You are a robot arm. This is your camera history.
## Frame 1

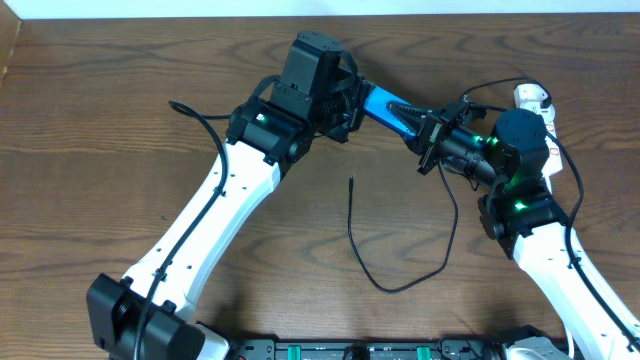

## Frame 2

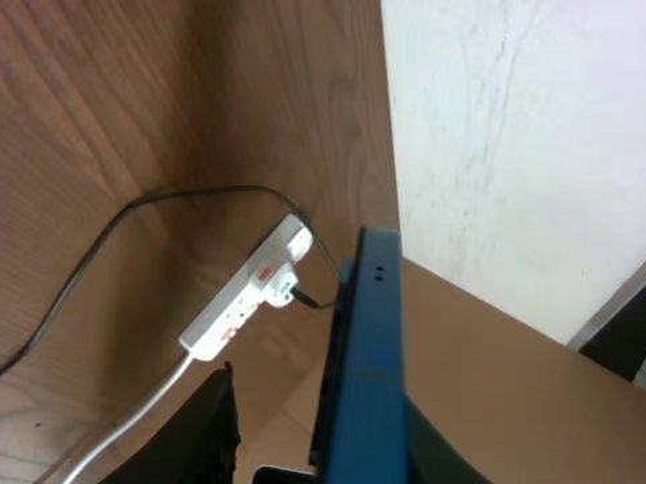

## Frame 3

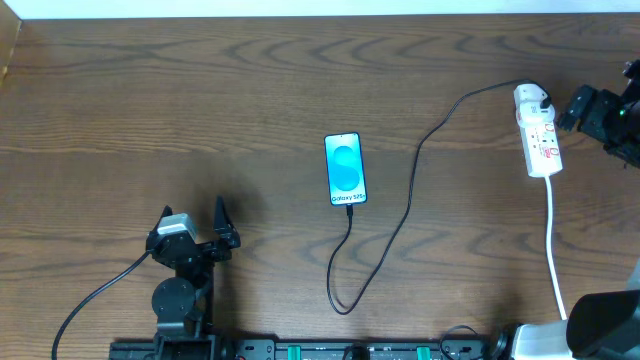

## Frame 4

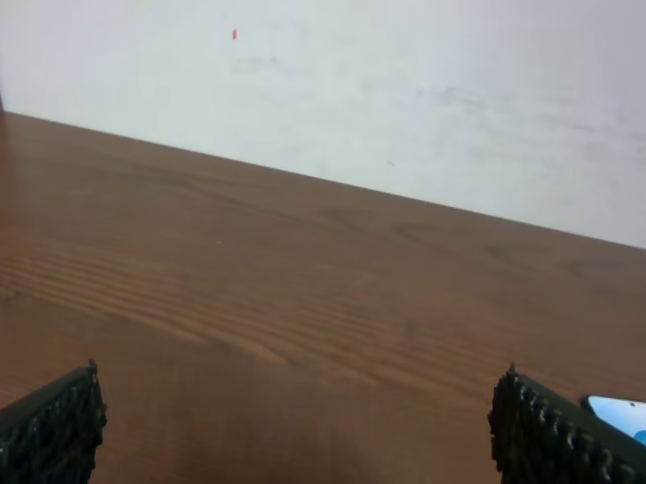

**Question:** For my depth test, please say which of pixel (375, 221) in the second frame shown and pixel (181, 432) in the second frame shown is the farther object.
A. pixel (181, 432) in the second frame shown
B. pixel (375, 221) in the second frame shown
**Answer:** B. pixel (375, 221) in the second frame shown

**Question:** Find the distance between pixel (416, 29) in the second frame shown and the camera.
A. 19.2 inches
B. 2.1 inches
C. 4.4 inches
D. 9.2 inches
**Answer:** A. 19.2 inches

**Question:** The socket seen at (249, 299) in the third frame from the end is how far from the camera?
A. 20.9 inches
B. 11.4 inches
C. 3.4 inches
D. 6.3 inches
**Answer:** A. 20.9 inches

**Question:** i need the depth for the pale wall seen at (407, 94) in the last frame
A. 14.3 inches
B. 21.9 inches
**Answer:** B. 21.9 inches

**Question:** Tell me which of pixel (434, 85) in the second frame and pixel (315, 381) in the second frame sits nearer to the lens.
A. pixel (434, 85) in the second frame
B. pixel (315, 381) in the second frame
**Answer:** A. pixel (434, 85) in the second frame

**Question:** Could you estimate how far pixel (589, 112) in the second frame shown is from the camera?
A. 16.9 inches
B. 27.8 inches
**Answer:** A. 16.9 inches

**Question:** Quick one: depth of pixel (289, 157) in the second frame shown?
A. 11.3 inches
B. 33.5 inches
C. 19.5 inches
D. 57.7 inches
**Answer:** C. 19.5 inches

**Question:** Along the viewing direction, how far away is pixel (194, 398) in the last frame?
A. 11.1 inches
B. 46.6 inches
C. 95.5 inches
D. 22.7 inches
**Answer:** A. 11.1 inches

